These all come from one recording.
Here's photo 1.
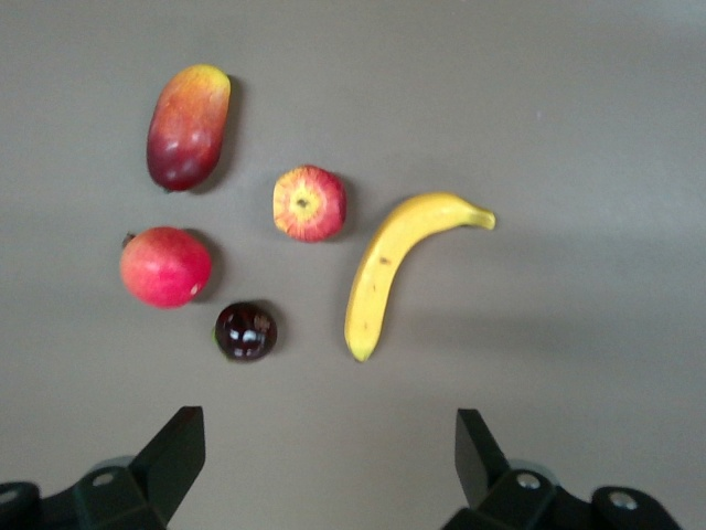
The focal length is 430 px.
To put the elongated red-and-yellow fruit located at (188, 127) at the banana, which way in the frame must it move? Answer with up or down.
Down
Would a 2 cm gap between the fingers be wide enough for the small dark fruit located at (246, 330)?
No
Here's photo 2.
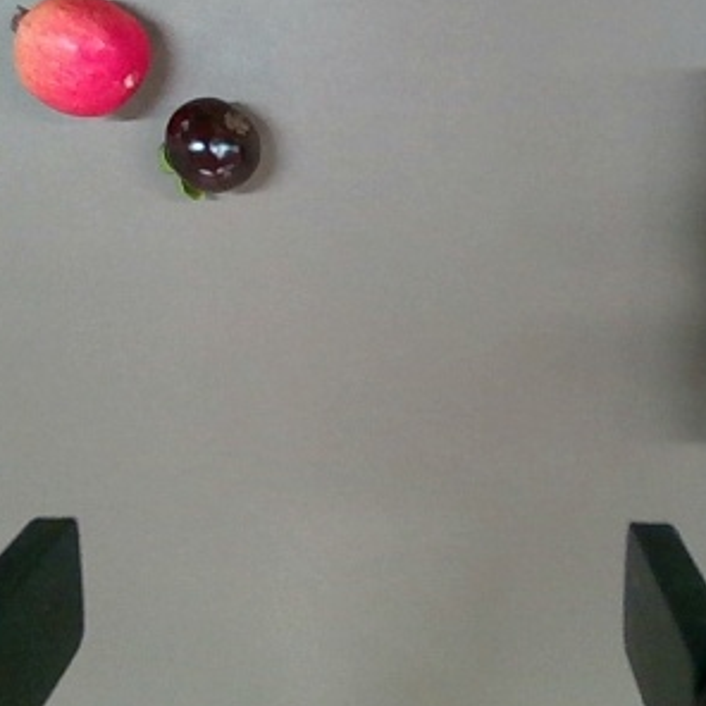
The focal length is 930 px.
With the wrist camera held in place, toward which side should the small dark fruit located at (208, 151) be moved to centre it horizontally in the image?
Right
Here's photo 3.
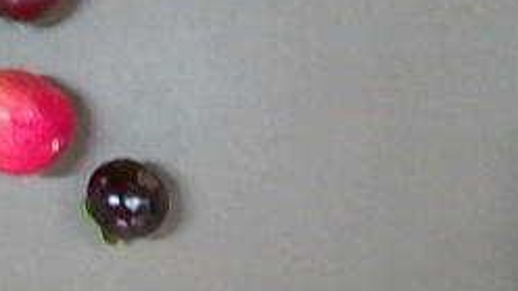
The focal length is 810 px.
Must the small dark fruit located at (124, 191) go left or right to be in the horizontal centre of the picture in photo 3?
Right
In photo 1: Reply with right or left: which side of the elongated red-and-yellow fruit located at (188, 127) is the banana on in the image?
Right
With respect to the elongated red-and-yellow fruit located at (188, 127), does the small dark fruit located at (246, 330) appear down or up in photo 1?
Down
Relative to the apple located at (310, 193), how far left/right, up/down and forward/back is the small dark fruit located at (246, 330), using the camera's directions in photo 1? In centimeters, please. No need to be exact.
Left 6 cm, down 12 cm and forward 3 cm
